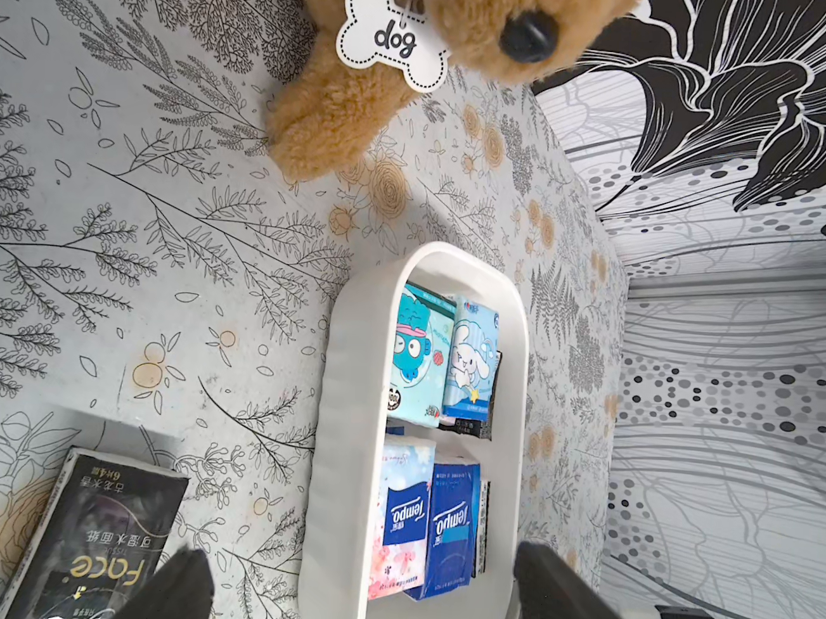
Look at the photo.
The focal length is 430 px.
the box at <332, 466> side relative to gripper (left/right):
left
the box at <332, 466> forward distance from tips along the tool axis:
11.9 centimetres
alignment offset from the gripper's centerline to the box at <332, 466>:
left: 1.2 centimetres, then down: 8.8 centimetres
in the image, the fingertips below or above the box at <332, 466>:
below
